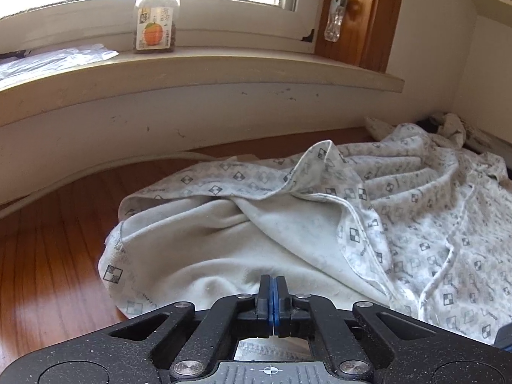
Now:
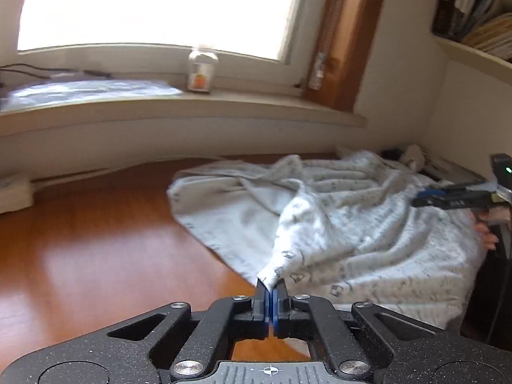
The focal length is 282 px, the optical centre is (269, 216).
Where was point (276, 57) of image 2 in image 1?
[273, 1]
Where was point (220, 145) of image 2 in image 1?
[199, 131]
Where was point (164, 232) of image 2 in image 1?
hidden
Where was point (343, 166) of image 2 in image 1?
[392, 150]
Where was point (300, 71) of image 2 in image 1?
[309, 18]
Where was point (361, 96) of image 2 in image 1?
[393, 51]
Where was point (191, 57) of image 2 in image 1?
[138, 2]
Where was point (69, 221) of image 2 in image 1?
out of view
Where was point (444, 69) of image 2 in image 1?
[472, 25]
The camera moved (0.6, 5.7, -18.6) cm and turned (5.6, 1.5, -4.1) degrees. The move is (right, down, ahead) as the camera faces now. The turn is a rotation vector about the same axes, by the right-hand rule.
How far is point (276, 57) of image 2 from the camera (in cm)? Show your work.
Same point in image 1: (273, 1)
Lens distortion: too large to triangulate
Depth ≈ 59.4 cm
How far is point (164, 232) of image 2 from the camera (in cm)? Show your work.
Same point in image 1: hidden, so can't triangulate
Depth ≈ 29.3 cm
